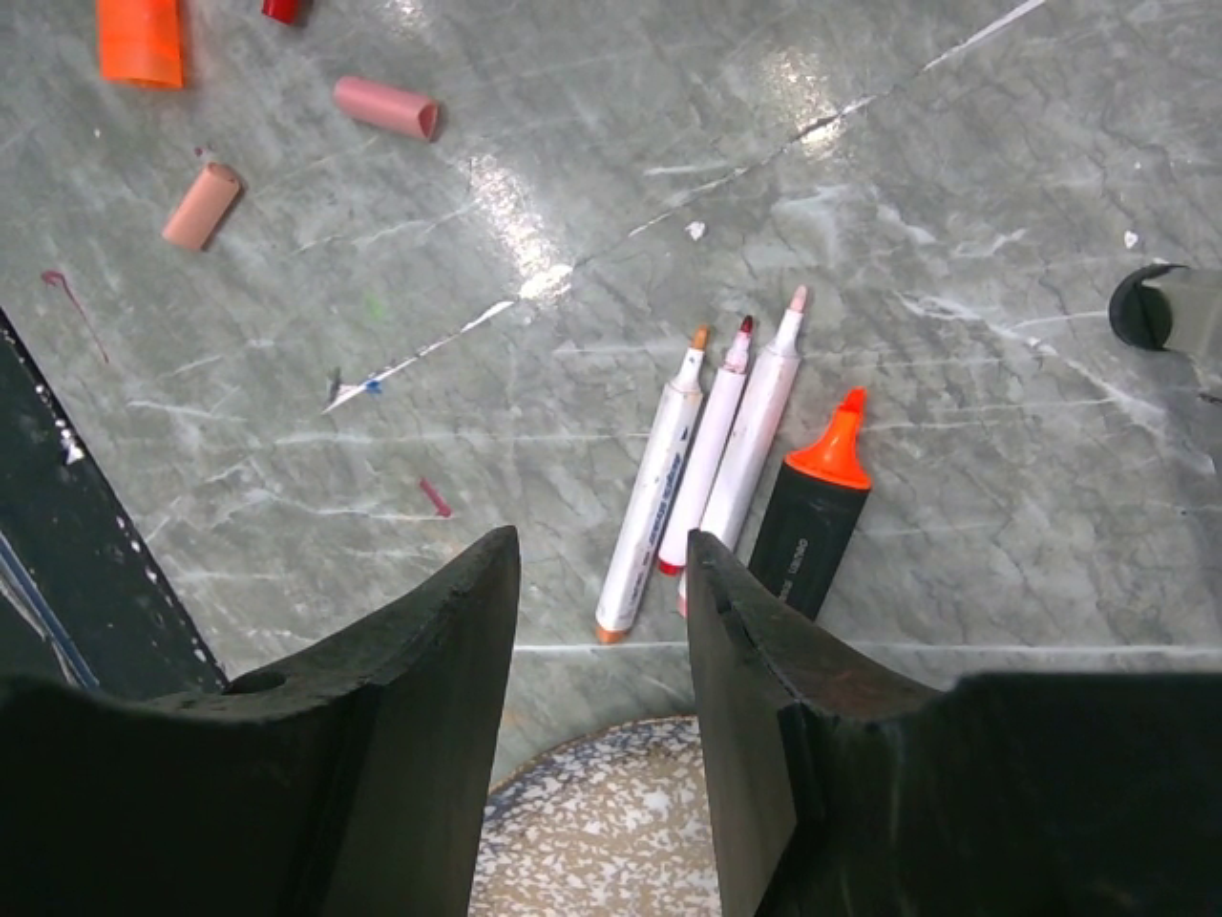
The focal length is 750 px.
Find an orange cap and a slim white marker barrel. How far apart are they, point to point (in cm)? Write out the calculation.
Orange cap: pixel (125, 33), depth ≈ 24.1 cm
Slim white marker barrel: pixel (673, 430), depth ≈ 23.6 cm
Difference across the image ≈ 21.9 cm
Depth difference = 24.1 - 23.6 = 0.5 cm
Straight-line distance = √(difference across the image² + depth difference²) = √(21.9² + 0.5²) = 21.9 cm
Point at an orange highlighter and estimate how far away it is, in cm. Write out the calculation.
Pixel: (821, 491)
Edge pixels: (778, 479), (859, 513)
Size in pixels = √((859 - 778)² + (513 - 479)²) = 88 px
True size ≈ 2.6 cm
Distance = focal length · true size / size in pixels = 750 · 2.6 / 88 = 22.2 cm
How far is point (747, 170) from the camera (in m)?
0.223
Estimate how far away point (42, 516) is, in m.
0.311
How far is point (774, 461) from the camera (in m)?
0.241
